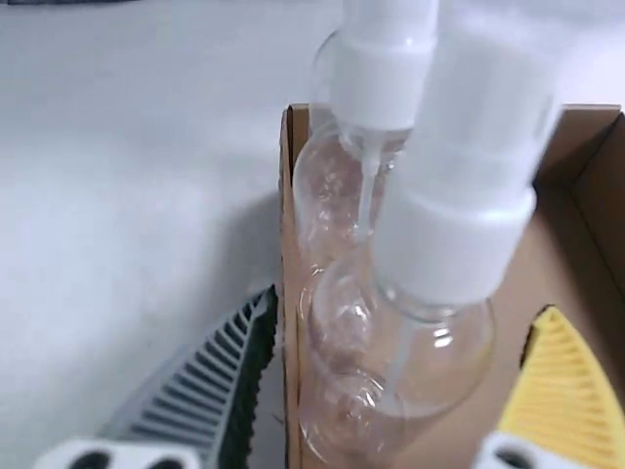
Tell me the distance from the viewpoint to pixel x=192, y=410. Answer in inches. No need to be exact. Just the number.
3

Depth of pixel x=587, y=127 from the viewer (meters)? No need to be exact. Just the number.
0.21

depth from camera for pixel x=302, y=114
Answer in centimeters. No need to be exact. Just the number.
21

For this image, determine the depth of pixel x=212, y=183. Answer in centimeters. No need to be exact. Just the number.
25

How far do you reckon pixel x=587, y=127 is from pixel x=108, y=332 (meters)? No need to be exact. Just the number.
0.24

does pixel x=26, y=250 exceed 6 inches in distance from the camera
Yes.

